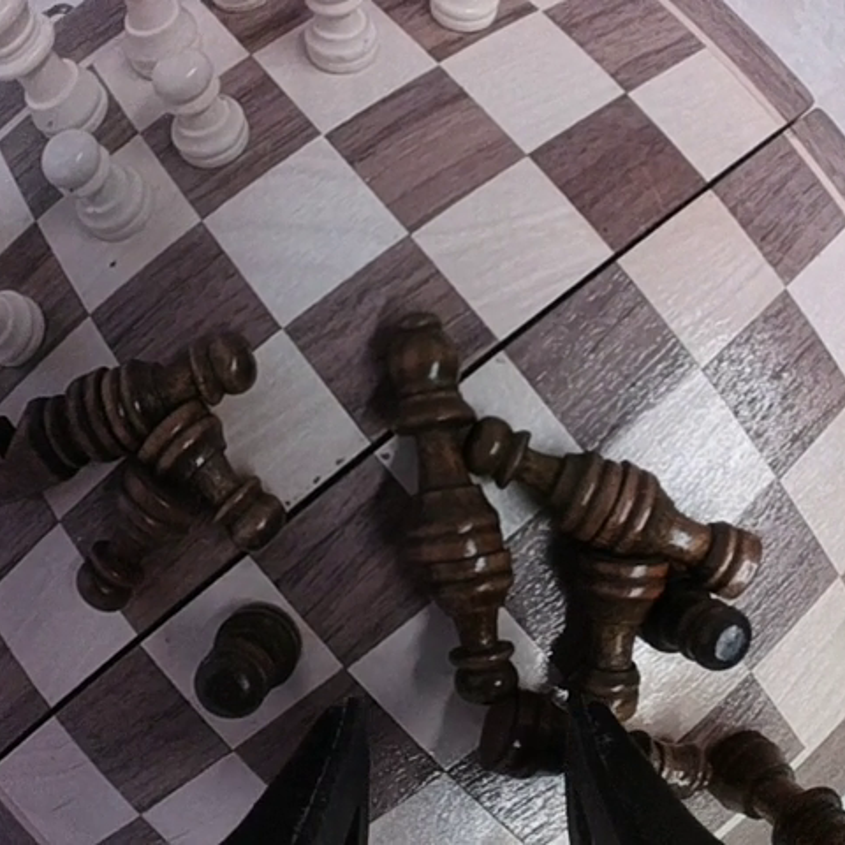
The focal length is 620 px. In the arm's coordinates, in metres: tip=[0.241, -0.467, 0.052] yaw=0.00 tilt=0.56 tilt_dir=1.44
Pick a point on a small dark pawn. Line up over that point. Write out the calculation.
Small dark pawn: at (689, 624)
Spot straight below the gripper: (457, 696)
Offset right in the picture ≈ 0.038 m
Offset up in the picture ≈ 0.016 m
Picture right, in the arm's axes = (cos(yaw), sin(yaw)) = (cos(0.00), sin(0.00)) = (1.000, 0.000)
Picture up, in the arm's axes = (-sin(yaw), cos(yaw)) = (0.000, 1.000)
Move = offset right × picture right + offset up × picture up = 0.038 × (1.000, 0.000) + 0.016 × (0.000, 1.000) = (0.038, 0.016) m
New position = tip + move = (0.241, -0.467) + (0.038, 0.016) = (0.279, -0.451) m
Distance to move = √(0.038² + 0.016²) = 0.041 m
Lined up before moving (within 0.02 m)? 0.041 ≥ 0.02, so no
